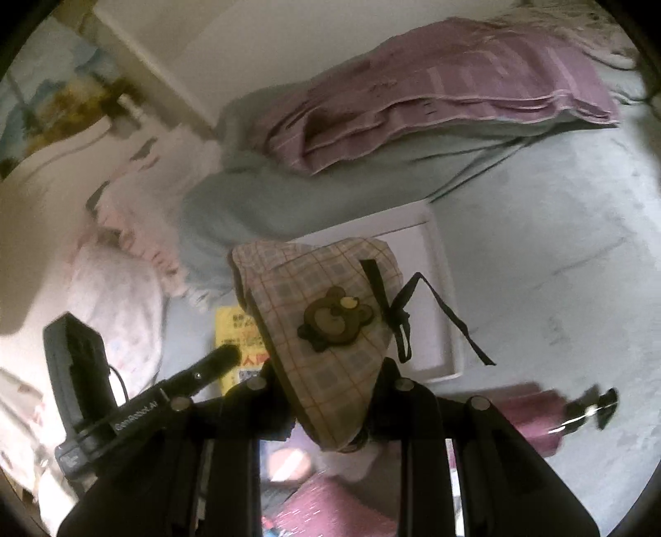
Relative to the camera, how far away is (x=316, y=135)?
1.078 feet

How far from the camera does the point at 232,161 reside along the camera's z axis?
1.975 ft

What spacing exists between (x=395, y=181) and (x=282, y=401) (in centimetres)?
28.2

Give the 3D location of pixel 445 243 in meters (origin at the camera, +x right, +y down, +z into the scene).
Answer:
(0.136, -0.034, 0.273)

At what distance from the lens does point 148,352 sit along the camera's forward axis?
0.49m

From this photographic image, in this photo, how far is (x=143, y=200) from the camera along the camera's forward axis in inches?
24.30

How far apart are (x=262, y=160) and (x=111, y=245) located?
56.4cm

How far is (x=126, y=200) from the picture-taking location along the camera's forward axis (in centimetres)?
56.8

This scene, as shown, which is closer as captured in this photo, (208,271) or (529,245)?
(529,245)

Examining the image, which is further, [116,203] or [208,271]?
[116,203]

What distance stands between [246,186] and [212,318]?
260 millimetres

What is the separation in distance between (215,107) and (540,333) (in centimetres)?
132.7

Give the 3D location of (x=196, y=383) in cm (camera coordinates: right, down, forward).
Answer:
(-9.0, 7.5, 14.5)

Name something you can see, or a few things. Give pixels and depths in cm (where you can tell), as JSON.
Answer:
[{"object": "tray", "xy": [430, 344], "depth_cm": 22.3}, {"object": "plaid cloth hat", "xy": [331, 314], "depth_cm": 9.7}, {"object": "purple pump bottle", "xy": [533, 417]}]

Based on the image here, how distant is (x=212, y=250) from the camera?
0.40 m

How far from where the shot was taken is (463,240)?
0.854 feet

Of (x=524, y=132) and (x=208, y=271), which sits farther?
(x=208, y=271)

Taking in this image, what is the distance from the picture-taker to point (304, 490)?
186 mm
